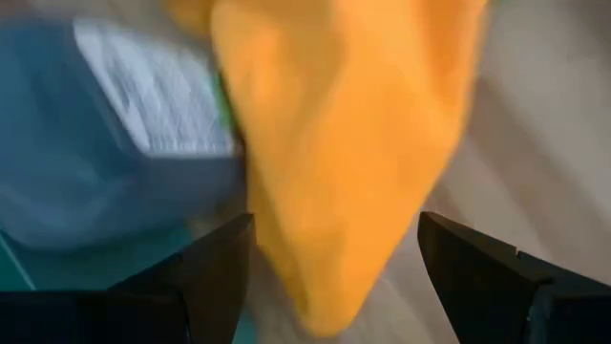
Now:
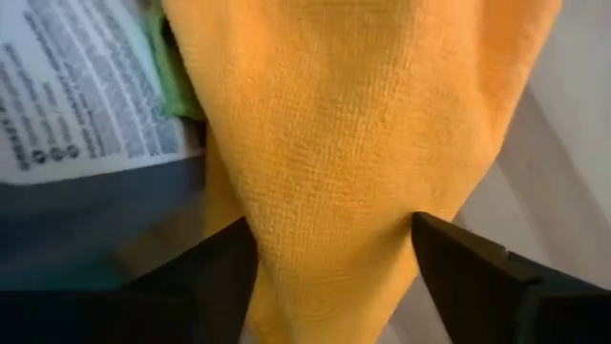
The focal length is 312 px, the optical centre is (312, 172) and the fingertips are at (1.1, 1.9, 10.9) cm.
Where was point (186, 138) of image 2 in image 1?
[232, 145]
